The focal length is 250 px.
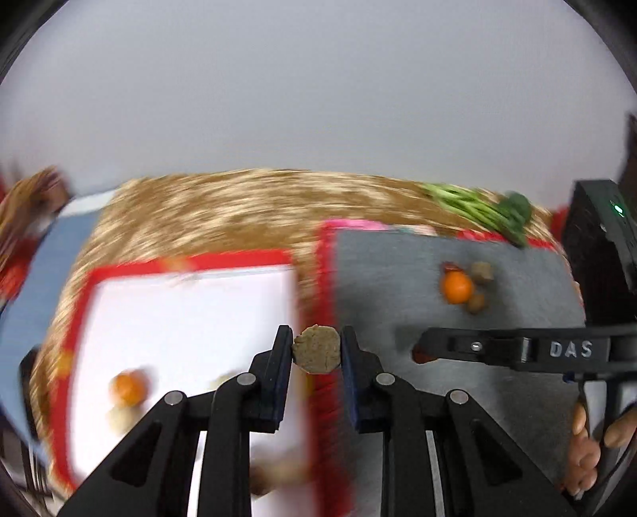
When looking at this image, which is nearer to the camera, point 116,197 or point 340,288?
point 340,288

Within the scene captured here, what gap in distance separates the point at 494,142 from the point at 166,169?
580 millimetres

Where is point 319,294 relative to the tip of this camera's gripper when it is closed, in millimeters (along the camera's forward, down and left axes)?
(94, -12, -3)

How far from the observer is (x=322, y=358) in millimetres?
106

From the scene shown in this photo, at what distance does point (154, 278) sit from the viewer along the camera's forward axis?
23.8 centimetres

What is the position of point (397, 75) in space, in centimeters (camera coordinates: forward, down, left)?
(24.5, -26.4, -11.1)

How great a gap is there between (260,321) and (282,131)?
10.75 inches

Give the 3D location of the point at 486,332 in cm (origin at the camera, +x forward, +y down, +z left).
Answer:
(10.7, 3.5, -9.3)

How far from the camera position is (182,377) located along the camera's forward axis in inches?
6.94

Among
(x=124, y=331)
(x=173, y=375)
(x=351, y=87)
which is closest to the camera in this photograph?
(x=173, y=375)

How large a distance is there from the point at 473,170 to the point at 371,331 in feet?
1.171

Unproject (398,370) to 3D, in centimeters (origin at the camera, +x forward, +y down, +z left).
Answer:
(18.6, 8.5, -7.0)

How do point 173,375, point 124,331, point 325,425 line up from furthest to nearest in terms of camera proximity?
point 124,331 > point 173,375 > point 325,425

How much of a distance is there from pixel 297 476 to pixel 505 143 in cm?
53.4

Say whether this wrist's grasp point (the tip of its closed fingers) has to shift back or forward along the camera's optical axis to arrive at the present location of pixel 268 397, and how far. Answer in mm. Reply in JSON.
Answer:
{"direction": "back", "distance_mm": 59}

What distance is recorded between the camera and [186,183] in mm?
335

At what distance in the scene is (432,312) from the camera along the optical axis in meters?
0.223

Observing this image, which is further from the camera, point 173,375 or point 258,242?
point 258,242

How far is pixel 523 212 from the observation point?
26.6cm

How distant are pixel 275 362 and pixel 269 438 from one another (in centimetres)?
11.3

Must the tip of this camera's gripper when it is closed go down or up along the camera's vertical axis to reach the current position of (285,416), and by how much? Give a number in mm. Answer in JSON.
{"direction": "down", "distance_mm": 78}

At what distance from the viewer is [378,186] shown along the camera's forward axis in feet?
1.120

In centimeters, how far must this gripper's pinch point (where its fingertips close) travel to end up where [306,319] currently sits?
8.2

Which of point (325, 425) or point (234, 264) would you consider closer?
point (325, 425)

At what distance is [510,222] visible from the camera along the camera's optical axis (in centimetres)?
27.1

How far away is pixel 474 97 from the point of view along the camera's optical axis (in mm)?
246
